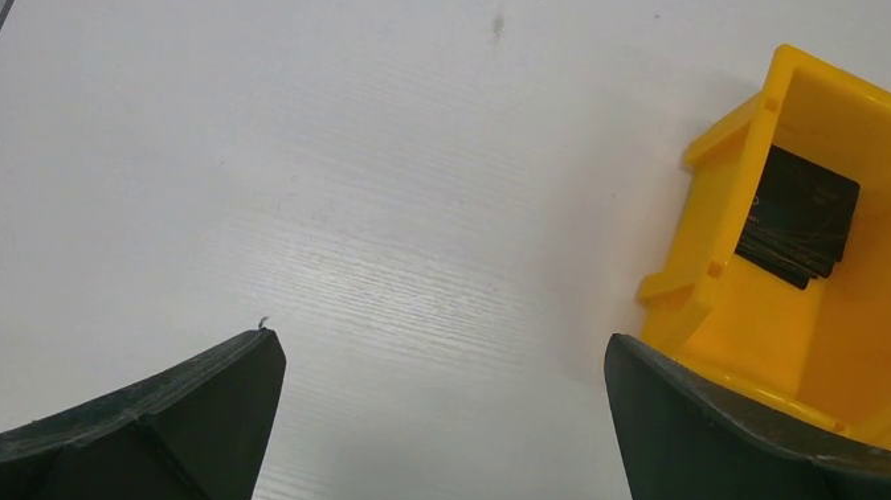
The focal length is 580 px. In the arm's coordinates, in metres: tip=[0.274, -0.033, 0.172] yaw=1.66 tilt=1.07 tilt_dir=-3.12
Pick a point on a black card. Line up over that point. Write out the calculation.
Black card: at (801, 213)
Going straight down, the gripper lands at: (419, 364)
Error right in the picture ≈ 0.221 m
Error up in the picture ≈ 0.088 m
Picture right, in the arm's axes = (cos(yaw), sin(yaw)) = (cos(1.66), sin(1.66)) = (-0.089, 0.996)
Picture up, in the arm's axes = (-sin(yaw), cos(yaw)) = (-0.996, -0.089)
Move = error right × picture right + error up × picture up = 0.221 × (-0.089, 0.996) + 0.088 × (-0.996, -0.089) = (-0.107, 0.212) m
Goal = tip + move = (0.274, -0.033) + (-0.107, 0.212) = (0.167, 0.179) m
Distance to move = √((-0.107)² + 0.212²) = 0.237 m
Lined up to begin with (within 0.02 m)? 0.237 ≥ 0.02, so no
